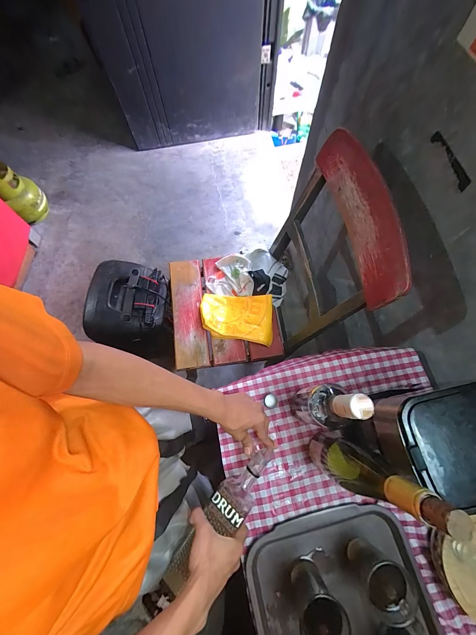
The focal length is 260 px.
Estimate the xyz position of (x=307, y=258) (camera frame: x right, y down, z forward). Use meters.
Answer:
(0.199, -0.169, 0.738)

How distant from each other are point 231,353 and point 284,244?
41.1 centimetres

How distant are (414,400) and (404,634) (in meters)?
0.43

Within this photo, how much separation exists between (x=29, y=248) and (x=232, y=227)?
1.13 m

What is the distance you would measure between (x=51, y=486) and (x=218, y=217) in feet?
4.82

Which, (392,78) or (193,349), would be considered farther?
(193,349)

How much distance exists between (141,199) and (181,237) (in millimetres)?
378

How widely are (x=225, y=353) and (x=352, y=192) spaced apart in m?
0.58

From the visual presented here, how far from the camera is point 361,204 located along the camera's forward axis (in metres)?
0.54

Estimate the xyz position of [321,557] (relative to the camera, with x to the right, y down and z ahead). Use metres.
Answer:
(0.156, 0.450, 0.481)

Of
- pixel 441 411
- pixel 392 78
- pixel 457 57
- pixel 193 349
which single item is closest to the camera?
pixel 441 411

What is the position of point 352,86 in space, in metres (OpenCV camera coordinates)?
(0.284, -0.572, 0.638)

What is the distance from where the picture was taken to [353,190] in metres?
0.56

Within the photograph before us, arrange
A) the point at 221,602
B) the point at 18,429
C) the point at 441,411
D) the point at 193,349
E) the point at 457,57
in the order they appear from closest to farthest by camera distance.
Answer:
the point at 18,429, the point at 441,411, the point at 457,57, the point at 193,349, the point at 221,602

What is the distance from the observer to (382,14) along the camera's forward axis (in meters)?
0.48

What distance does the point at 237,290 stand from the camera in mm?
916

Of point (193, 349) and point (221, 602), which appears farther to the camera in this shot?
point (221, 602)

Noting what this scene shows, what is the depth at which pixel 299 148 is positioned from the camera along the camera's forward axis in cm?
172.5

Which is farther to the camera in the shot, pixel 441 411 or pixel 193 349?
pixel 193 349

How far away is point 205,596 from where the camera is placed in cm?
35.1

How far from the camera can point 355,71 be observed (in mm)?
609

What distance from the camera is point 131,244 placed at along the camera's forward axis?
60.06 inches

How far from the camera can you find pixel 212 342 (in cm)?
87.3
